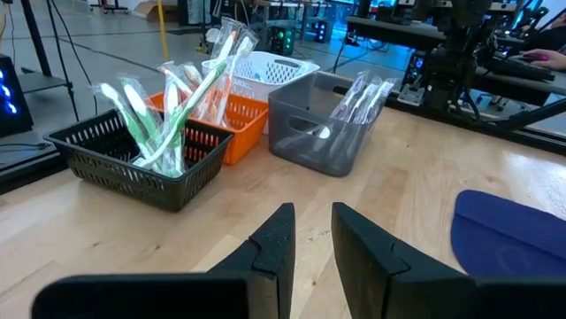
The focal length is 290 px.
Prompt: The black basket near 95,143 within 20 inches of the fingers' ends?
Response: yes

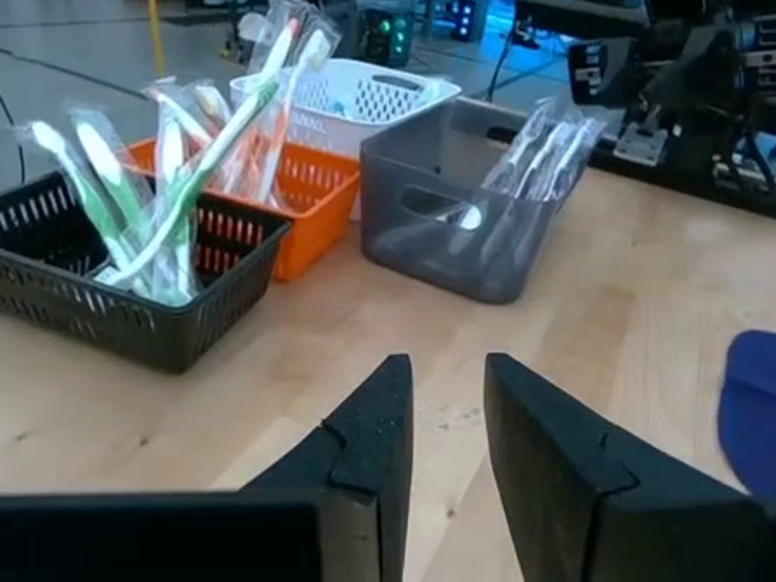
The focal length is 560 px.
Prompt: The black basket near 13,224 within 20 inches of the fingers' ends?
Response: yes

